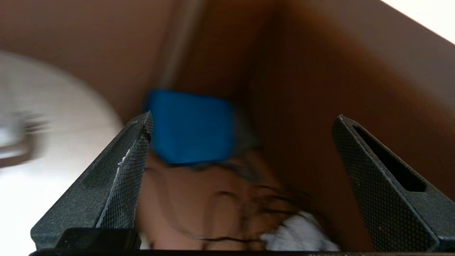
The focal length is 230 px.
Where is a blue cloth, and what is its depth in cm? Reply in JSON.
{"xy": [190, 126], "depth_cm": 72.8}
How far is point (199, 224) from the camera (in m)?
0.658
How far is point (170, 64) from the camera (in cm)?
71.7
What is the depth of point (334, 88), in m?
0.584
